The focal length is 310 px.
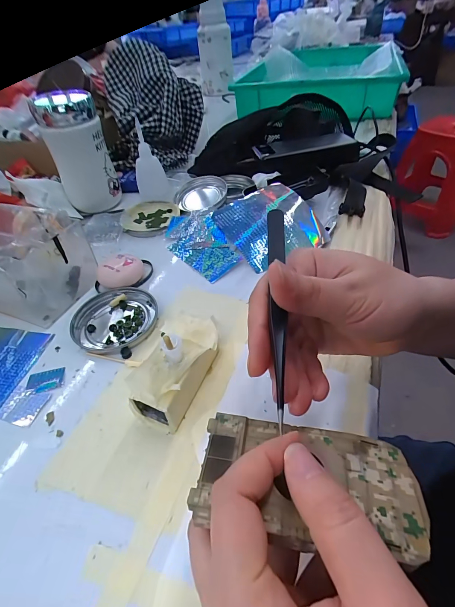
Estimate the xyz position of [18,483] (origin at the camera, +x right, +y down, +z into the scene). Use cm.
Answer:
(-13.6, 11.7, 20.0)

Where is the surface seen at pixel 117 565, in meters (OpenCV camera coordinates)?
(-0.060, 0.142, 0.167)

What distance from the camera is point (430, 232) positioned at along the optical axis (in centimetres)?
161.4

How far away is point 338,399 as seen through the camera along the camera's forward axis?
0.228 meters

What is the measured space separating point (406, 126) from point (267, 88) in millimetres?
2236

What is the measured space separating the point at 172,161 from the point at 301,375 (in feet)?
1.547

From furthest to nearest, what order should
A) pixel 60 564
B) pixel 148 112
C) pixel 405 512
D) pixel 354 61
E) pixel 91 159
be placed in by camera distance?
pixel 354 61 → pixel 148 112 → pixel 91 159 → pixel 60 564 → pixel 405 512

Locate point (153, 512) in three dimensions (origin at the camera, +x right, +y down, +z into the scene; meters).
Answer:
(-0.044, 0.124, 0.183)

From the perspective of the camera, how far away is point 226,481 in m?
0.124

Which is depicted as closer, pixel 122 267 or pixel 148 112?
pixel 122 267

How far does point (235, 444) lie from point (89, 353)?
6.75 inches

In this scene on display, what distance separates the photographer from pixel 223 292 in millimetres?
314

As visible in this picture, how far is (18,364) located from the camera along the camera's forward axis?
26.9cm

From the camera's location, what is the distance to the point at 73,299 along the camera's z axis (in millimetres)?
324

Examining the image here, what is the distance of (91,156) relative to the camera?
0.413 metres

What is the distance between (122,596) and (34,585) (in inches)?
1.92

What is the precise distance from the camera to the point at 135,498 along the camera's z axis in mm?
189

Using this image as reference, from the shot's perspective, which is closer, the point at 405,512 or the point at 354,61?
the point at 405,512

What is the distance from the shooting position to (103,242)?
1.271ft

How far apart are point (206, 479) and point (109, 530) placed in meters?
0.089

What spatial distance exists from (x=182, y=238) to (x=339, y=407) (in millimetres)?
261

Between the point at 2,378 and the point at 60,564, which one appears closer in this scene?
the point at 60,564

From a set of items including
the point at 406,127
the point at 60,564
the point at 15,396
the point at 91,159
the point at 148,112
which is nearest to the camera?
the point at 60,564
